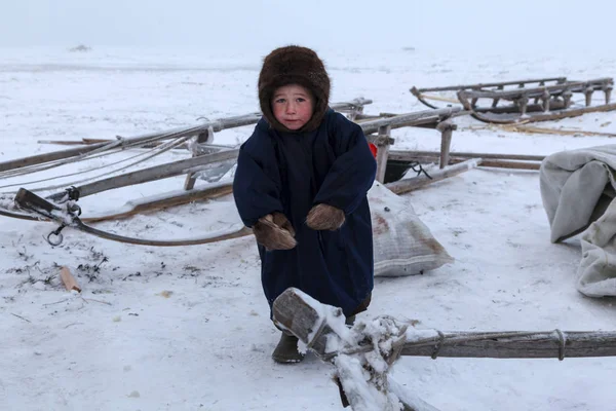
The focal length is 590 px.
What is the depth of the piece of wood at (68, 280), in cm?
348.9
